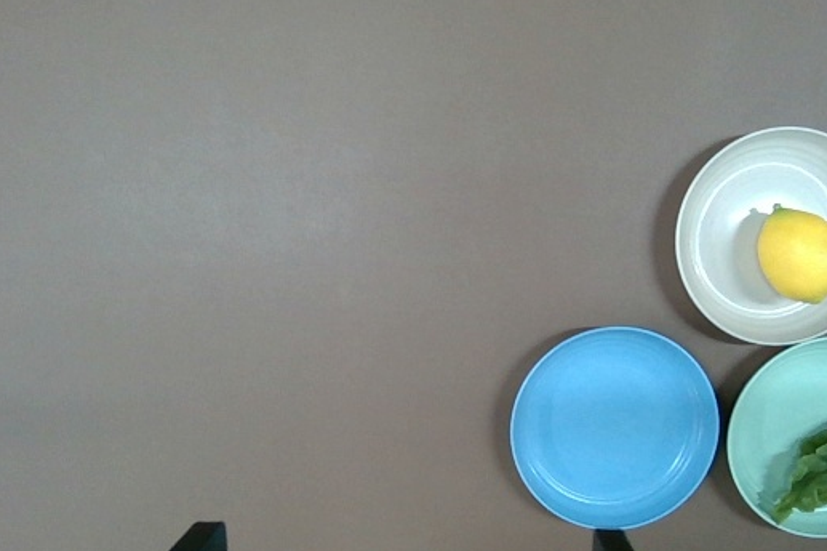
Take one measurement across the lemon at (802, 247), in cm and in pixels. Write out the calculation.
True size: about 7.5 cm
Endpoints: (790, 298), (812, 213)
Size in the image = sqrt((812 - 790)^2 + (298 - 213)^2) = 88 px
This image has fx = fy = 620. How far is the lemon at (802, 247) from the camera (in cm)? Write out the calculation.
Distance from the camera = focal length * true size / size in the image = 620 * 7.5 / 88 = 52.8 cm
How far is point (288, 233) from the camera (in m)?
0.583
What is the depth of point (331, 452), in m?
0.610
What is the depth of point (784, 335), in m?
0.578
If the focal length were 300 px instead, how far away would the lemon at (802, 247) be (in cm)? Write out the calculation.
Distance from the camera = focal length * true size / size in the image = 300 * 7.5 / 88 = 25.6 cm
